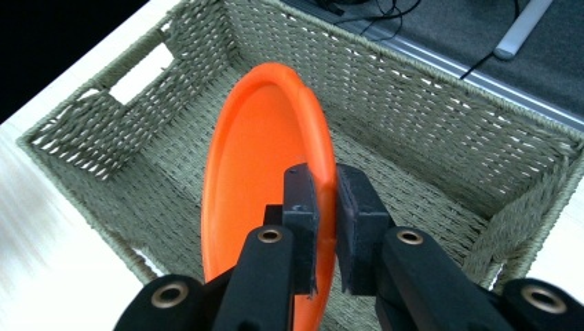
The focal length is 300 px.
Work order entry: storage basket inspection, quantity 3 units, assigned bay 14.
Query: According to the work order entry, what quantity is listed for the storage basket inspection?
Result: 3 units
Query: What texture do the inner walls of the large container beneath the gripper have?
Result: A woven, rope-like texture
Query: Could you check if the spot at pixel x=310, y=170 is closer to the camera than 0.06 m? (Y/N)
Result: N
Query: Looking at this photo, what's the depth of the plate at x=255, y=179 in m? No need to be exact.
Result: 0.20
Query: Straight-line distance, the plate at x=255, y=179 to the spot at pixel x=255, y=265 in m? No need to be exact.
Result: 0.14
Query: Could you tell me how far apart the spot at pixel x=375, y=287 and the spot at pixel x=43, y=151 really are in m? No need to be exact.
Result: 0.34
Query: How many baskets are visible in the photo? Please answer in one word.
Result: One
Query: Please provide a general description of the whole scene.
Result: A dark gripper holds an orange, rounded object by its rim above an empty, grey-green woven basket. The basket rests on a pale surface, and some dark cables are visible in the background near the top of the photo.
